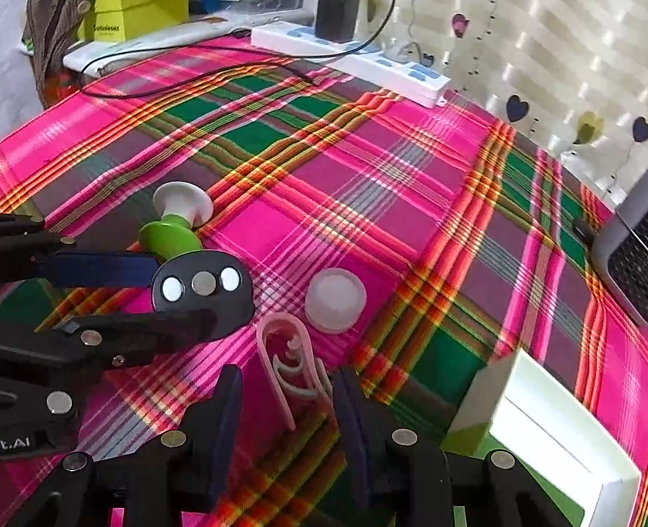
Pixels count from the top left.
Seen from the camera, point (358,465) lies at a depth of seven centimetres.
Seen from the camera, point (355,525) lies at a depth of eleven centimetres.
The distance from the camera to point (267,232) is nineteen centimetres.
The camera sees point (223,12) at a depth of fifty centimetres.
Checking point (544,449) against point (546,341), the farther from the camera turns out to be point (546,341).
